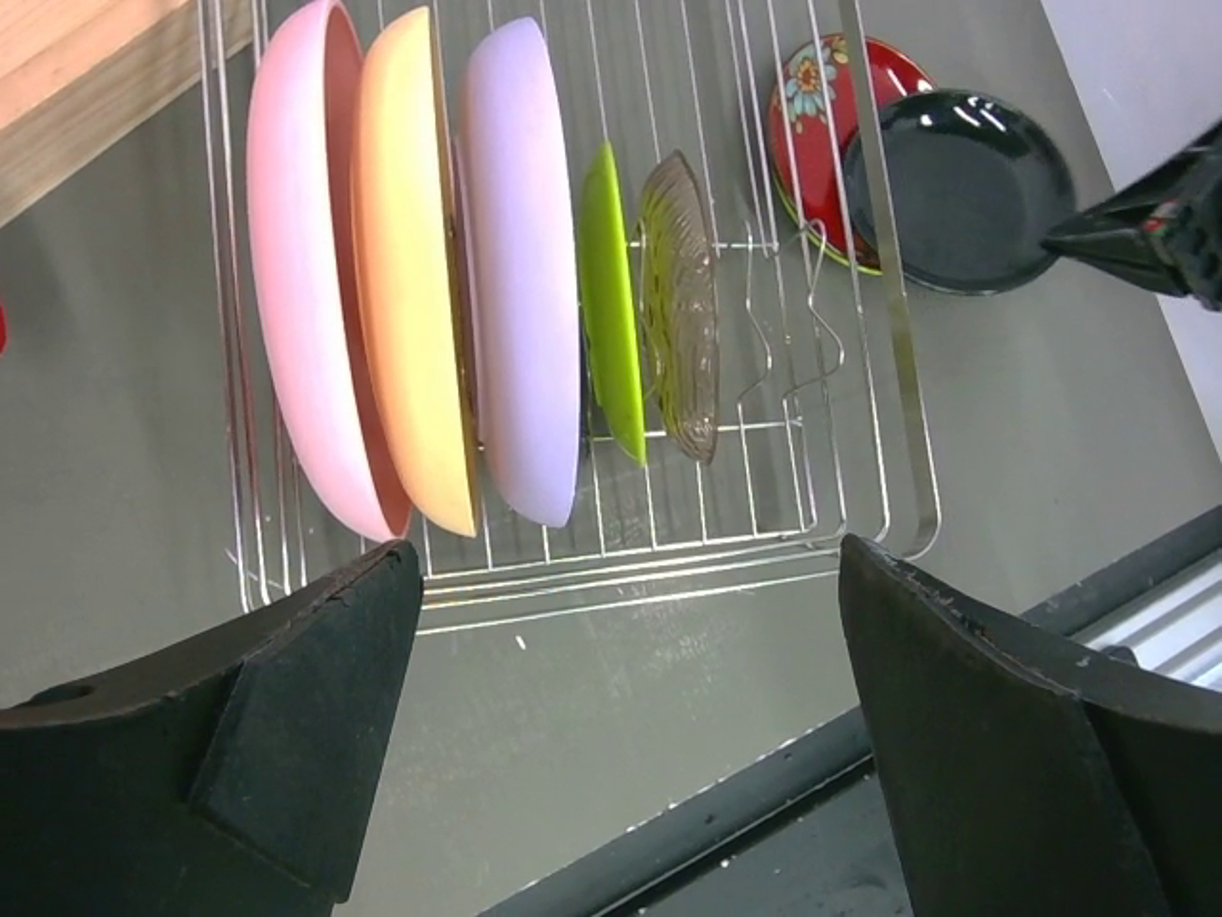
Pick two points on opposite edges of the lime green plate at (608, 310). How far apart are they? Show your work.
Actual span ≈ 12.0 cm
Edges: (591, 166), (625, 449)
Apparent span = sqrt((625 - 591)^2 + (449 - 166)^2) = 285 px
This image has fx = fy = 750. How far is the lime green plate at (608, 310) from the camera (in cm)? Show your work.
Depth = focal length * actual span / apparent span = 750 * 12.0 / 285 = 31.6 cm
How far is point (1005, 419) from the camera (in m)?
0.521
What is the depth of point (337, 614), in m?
0.108
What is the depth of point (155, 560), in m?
0.354
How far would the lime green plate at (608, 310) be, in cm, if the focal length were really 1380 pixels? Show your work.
Depth = focal length * actual span / apparent span = 1380 * 12.0 / 285 = 58.1 cm
